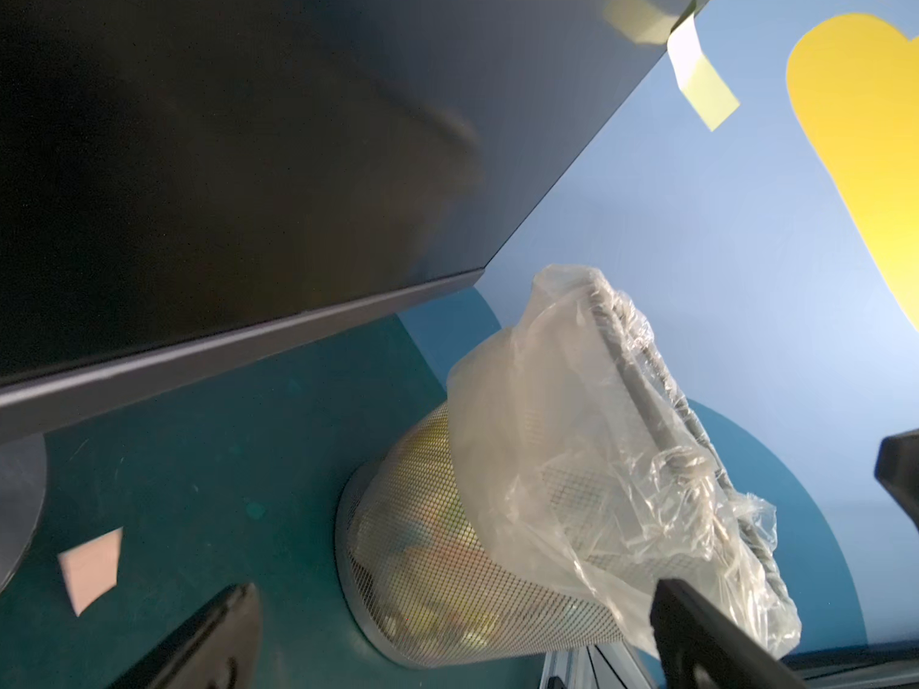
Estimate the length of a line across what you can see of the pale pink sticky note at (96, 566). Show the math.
True size ≈ 2.6 cm
Edges: (86, 542), (107, 590)
Size in pixels = √((107 − 86)² + (590 − 542)²) = 52 px
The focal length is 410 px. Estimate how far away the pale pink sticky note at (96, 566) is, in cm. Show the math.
Depth = focal length × true size ÷ size in pixels = 410 × 2.6 ÷ 52 = 20.5 cm
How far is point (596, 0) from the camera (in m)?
0.137
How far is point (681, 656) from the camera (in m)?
0.078
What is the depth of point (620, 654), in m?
0.599
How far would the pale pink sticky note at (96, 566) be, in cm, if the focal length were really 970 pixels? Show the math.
Depth = focal length × true size ÷ size in pixels = 970 × 2.6 ÷ 52 = 48.5 cm
